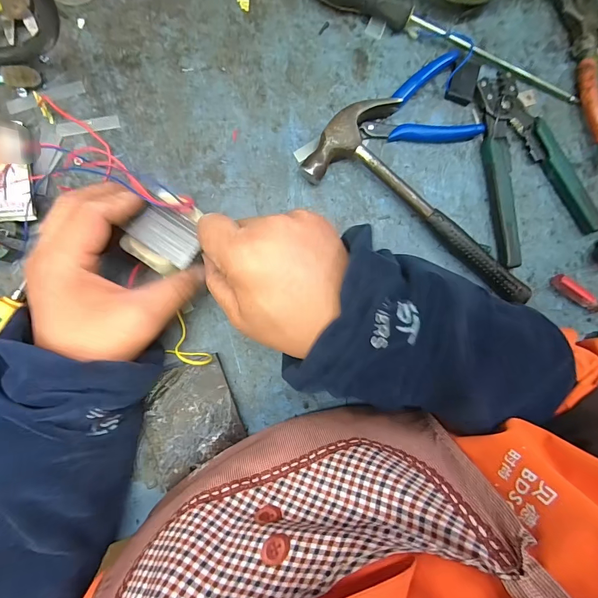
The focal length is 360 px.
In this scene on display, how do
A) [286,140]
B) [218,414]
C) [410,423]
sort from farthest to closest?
[286,140]
[218,414]
[410,423]

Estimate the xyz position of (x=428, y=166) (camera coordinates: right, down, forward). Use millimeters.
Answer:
(127, -129, 359)

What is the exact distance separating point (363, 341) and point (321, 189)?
7.41 inches

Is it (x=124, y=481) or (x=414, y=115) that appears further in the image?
(x=414, y=115)

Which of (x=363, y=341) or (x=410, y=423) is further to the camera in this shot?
(x=410, y=423)

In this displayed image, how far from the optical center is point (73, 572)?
249mm

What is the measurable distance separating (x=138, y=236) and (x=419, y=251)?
254 mm

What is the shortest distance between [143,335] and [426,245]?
26.9cm

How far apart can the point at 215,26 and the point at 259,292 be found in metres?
0.287

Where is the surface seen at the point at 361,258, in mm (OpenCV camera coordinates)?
(37, -23, 213)

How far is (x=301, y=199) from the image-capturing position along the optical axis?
13.62 inches

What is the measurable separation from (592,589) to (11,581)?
32.7cm

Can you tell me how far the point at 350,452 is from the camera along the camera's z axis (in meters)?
0.233

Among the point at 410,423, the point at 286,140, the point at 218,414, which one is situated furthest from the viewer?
the point at 286,140

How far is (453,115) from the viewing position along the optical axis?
365 mm

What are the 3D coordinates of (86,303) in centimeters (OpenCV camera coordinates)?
(-13.6, 0.3, 23.0)

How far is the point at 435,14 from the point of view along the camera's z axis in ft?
1.210

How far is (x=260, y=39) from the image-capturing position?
348mm

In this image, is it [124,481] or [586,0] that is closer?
[124,481]

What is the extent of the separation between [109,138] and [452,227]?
0.324 meters

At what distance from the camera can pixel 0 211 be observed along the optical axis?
28.9 cm

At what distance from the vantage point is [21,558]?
231 millimetres

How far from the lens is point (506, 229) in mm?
352
